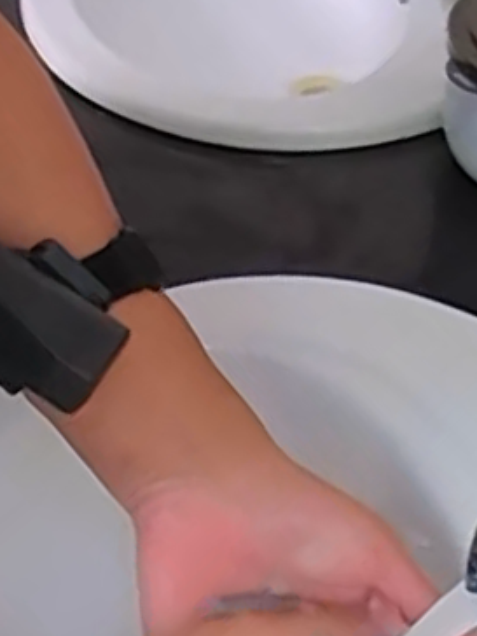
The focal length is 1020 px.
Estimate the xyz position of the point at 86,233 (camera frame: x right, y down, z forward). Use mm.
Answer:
(-56, -32, 385)

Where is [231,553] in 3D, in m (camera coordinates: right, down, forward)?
(-0.002, 0.089, 0.398)

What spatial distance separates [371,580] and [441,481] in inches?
3.22

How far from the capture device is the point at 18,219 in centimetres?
37.6

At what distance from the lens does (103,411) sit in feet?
1.312

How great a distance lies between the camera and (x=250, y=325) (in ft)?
1.749

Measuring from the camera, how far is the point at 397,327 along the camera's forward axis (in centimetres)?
52.9

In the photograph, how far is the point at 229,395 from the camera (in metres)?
0.417

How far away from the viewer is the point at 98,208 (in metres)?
0.394

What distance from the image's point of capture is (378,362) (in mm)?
517

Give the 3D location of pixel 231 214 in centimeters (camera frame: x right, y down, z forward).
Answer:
(-0.4, -6.6, 63.7)

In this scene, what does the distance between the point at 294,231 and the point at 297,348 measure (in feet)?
0.404

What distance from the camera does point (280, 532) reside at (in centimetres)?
40.2

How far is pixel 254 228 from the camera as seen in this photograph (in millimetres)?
630
